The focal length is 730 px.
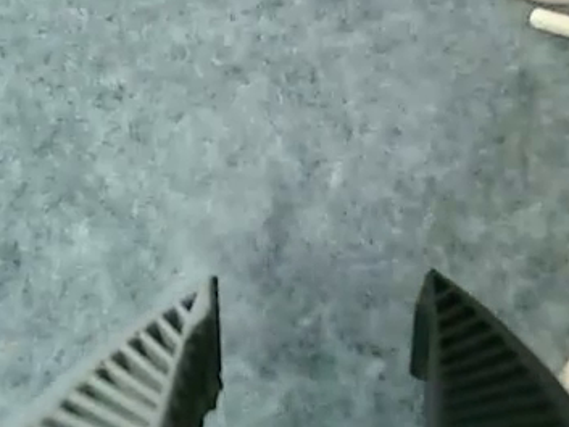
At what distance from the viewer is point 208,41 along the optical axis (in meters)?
0.207

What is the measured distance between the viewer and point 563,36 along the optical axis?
0.661 ft

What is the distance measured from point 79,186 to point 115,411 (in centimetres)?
10.8

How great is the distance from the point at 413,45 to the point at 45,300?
0.120 m

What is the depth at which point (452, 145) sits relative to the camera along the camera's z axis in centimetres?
19.2

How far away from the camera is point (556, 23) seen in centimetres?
19.9

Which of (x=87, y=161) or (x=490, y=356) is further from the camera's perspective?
(x=87, y=161)

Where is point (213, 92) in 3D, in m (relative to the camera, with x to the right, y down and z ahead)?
(-0.020, -0.034, 0.201)

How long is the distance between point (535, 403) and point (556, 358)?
0.087 m

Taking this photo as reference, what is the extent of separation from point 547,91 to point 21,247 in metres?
0.145

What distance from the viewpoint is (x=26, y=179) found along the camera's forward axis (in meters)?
0.194

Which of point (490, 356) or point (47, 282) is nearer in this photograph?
point (490, 356)

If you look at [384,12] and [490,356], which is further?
[384,12]

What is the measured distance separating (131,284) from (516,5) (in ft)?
0.437

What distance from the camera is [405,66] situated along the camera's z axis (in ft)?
0.661

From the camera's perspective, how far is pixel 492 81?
198 mm

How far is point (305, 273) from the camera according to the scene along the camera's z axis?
7.04 inches

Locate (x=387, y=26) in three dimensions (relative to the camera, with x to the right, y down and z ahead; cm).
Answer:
(3.0, -5.4, 20.6)

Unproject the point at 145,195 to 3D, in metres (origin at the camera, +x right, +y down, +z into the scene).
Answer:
(-0.036, -0.005, 0.189)

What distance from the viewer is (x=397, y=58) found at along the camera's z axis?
0.202 metres

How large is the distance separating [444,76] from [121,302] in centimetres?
10.5
